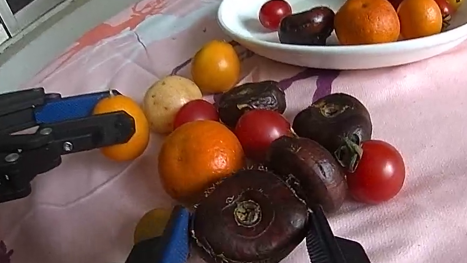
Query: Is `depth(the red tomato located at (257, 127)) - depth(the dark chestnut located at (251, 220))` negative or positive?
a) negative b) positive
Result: b) positive
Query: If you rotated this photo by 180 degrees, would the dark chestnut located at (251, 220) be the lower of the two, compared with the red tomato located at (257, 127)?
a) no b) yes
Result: a) no
